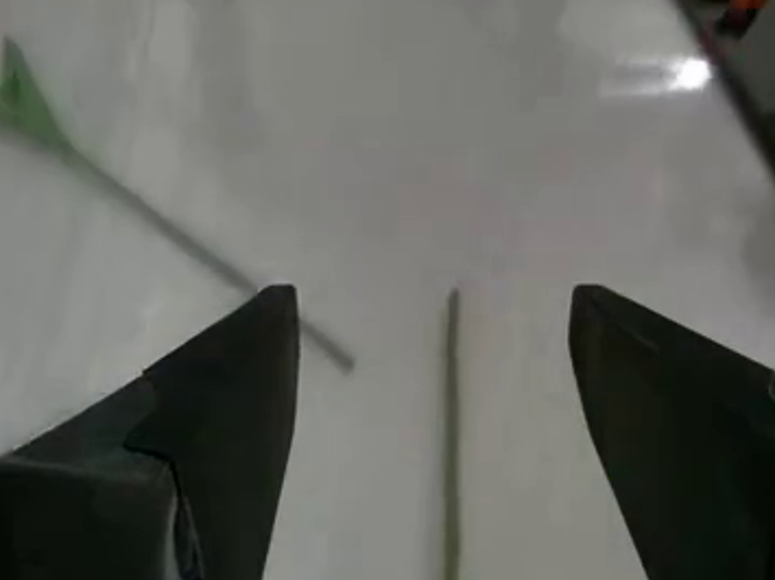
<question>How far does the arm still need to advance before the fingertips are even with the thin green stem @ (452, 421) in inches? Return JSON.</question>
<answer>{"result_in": 5.1}</answer>
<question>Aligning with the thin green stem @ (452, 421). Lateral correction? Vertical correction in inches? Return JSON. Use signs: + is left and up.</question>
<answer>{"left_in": -0.8, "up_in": -4.6}</answer>
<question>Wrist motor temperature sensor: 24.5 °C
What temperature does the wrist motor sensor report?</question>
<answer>The wrist motor sensor reports a temperature of 24.5 °C.</answer>
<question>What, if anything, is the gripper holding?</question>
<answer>The gripper does not appear to be holding anything, as its fingers are open.</answer>
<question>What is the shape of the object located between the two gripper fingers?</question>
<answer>It is long, thin and nearly straight.</answer>
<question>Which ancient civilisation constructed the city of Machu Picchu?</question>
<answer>The Inca civilisation</answer>
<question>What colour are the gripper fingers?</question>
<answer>Black or very dark grey</answer>
